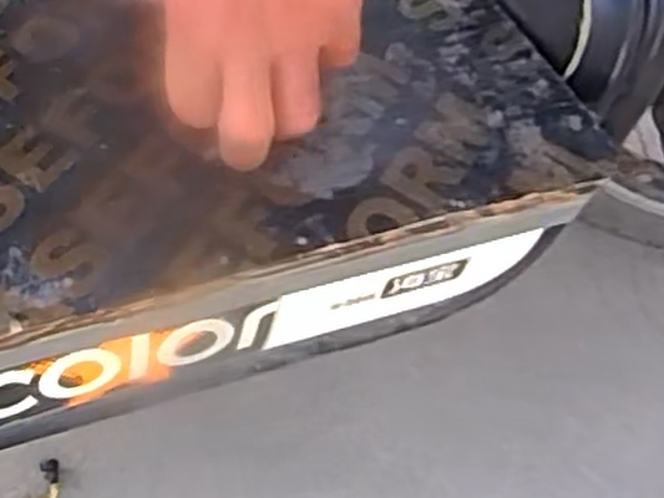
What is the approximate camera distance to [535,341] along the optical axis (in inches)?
31.79

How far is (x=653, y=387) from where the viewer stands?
0.80 m

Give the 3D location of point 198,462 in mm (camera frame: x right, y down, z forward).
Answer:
(-106, 162, 668)

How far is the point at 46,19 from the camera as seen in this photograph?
1.349 ft

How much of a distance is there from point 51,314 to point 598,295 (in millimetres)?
615

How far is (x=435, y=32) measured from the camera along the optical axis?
0.47m

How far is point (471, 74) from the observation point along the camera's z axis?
0.45m

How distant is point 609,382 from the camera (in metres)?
0.80

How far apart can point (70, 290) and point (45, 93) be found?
0.347ft

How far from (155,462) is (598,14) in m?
0.43

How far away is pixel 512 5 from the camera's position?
47.9 centimetres

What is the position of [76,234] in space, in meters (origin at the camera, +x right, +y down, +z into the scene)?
(-0.106, -0.006, 0.348)

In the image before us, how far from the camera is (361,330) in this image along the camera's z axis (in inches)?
20.74

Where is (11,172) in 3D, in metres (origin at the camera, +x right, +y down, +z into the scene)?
(-0.138, -0.033, 0.358)

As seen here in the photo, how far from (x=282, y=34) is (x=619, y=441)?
527 mm

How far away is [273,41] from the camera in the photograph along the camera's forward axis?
0.36 meters
